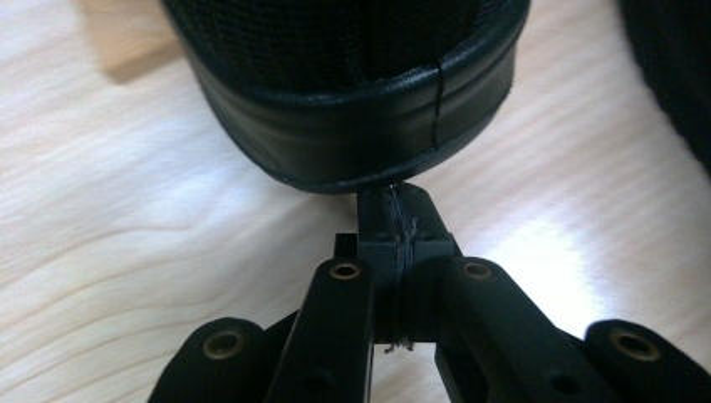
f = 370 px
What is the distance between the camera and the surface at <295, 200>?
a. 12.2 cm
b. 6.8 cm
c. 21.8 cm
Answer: a
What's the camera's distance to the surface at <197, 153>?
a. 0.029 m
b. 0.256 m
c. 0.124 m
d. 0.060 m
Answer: c
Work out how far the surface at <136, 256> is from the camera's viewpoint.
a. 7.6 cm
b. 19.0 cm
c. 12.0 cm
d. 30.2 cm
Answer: c
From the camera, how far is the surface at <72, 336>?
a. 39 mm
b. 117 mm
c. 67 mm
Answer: b
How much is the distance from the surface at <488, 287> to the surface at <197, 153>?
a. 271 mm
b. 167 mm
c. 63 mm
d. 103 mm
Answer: d
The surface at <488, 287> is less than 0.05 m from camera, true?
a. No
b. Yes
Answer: a
